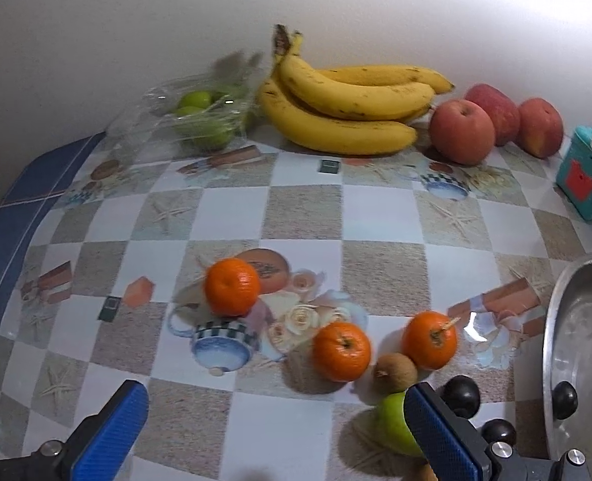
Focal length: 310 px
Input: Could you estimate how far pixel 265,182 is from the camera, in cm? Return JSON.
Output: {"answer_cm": 30}
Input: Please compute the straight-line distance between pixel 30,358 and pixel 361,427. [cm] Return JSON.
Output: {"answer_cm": 31}
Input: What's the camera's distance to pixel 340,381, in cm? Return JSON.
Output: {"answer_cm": 17}
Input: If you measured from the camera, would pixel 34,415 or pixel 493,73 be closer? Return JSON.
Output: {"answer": "pixel 34,415"}
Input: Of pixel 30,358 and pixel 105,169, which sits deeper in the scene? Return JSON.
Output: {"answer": "pixel 105,169"}
